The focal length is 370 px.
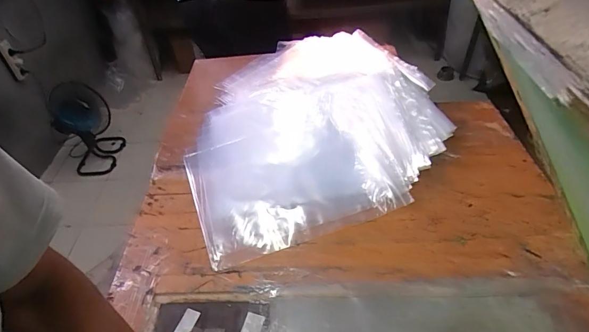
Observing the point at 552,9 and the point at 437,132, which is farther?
the point at 437,132

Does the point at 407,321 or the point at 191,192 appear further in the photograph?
the point at 191,192

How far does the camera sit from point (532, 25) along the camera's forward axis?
173 millimetres

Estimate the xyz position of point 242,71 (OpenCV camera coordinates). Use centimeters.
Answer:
(-13.6, -25.0, 97.1)

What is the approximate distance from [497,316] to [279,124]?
1.649ft

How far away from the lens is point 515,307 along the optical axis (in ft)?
1.696

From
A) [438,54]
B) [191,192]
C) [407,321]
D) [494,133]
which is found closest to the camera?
[407,321]

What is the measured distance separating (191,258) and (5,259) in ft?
1.050

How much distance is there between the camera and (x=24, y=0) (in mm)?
1536

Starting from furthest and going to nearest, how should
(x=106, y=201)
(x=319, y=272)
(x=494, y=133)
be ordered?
(x=106, y=201)
(x=494, y=133)
(x=319, y=272)

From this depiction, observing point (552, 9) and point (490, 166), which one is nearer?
point (552, 9)

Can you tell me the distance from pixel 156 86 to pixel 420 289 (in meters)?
1.981

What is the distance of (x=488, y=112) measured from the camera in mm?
827

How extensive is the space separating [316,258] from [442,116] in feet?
1.402

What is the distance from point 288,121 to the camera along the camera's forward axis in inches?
30.68

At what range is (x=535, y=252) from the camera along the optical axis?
58.1 centimetres

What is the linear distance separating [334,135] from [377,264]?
0.947 feet

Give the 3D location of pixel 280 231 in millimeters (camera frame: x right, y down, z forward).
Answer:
(-25, 111, 627)

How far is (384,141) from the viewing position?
28.25 inches

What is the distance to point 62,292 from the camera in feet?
1.225

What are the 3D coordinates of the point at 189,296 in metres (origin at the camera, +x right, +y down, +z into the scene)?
(-0.157, 0.195, 0.554)

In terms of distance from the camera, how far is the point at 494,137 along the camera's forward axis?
0.774 m

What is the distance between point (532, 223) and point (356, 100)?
39.0cm
